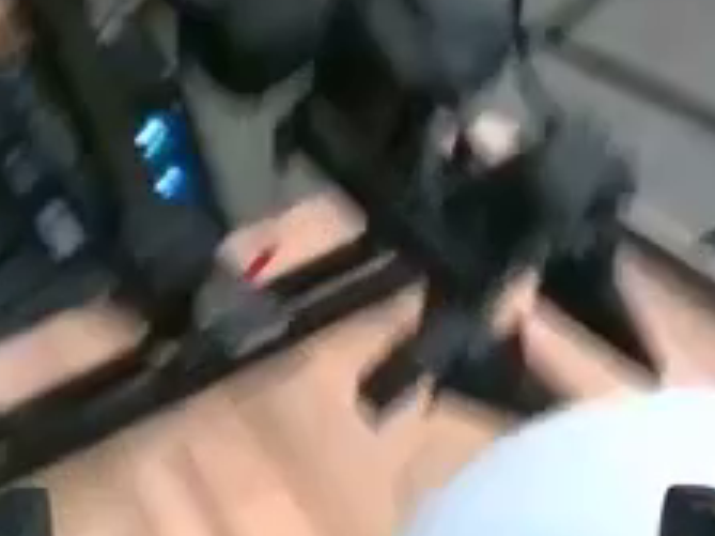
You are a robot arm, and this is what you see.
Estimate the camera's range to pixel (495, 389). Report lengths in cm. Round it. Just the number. 47
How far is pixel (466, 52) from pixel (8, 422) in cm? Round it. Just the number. 52
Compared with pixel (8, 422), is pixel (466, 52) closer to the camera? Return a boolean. True
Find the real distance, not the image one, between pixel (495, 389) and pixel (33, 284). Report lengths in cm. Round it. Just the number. 181
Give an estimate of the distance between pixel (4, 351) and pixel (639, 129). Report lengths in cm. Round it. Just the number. 195
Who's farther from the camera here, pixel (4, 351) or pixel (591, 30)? pixel (591, 30)
